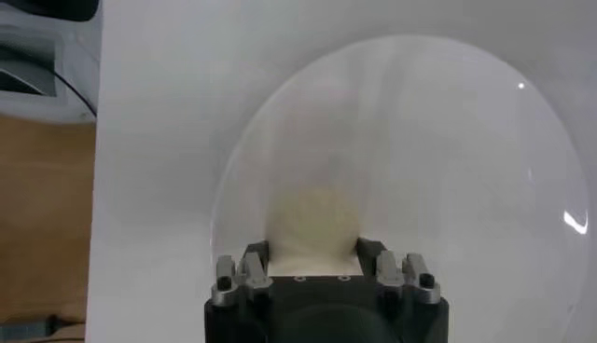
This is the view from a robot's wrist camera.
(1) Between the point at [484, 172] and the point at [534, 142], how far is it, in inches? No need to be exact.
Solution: 2 inches
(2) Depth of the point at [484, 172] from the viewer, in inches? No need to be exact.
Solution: 10 inches
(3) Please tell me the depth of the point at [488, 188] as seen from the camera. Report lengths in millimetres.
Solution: 261 millimetres
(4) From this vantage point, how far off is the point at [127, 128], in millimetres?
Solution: 224 millimetres
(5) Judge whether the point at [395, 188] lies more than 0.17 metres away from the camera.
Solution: yes
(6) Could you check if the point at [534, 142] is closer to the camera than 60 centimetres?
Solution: yes
